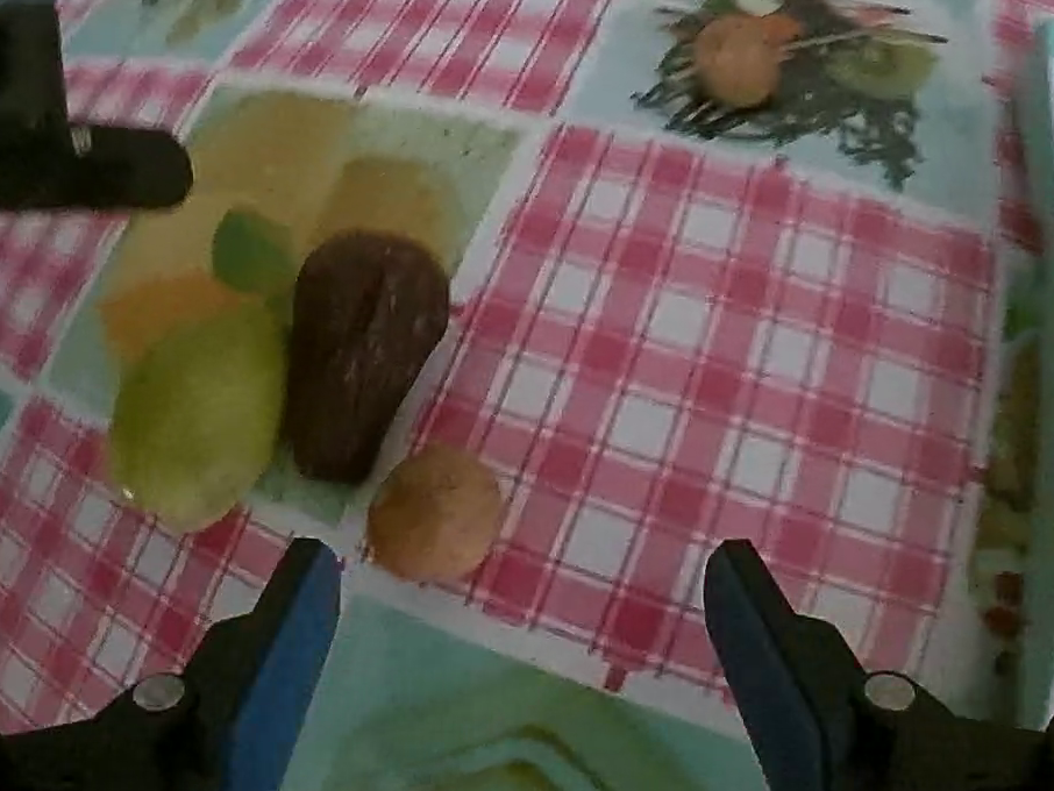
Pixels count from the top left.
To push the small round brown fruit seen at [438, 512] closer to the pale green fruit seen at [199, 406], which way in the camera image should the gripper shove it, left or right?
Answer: left
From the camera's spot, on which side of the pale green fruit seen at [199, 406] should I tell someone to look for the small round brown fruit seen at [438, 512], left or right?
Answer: right
